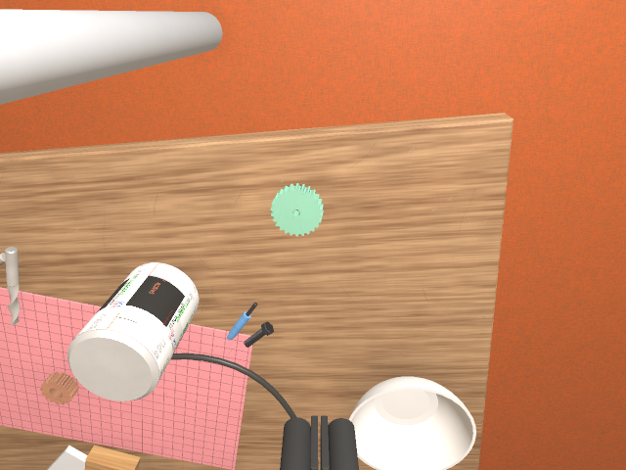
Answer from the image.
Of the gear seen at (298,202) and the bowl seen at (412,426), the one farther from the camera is the bowl.
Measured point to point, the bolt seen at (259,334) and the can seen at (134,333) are 0.138 m apart.
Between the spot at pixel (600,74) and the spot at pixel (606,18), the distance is 0.127 m.
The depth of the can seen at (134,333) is 0.341 m.
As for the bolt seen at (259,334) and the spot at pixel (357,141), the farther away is the bolt seen at (259,334).
